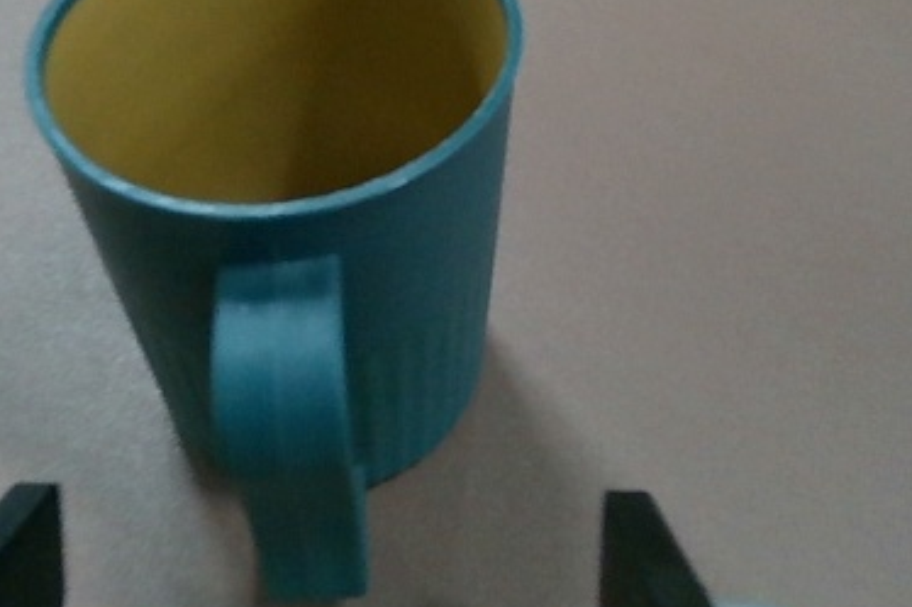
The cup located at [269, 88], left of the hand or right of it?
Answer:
left
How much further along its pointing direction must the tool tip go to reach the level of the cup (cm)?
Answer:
5.2 cm
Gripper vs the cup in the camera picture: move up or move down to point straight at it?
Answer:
up
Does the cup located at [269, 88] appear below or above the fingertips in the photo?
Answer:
above
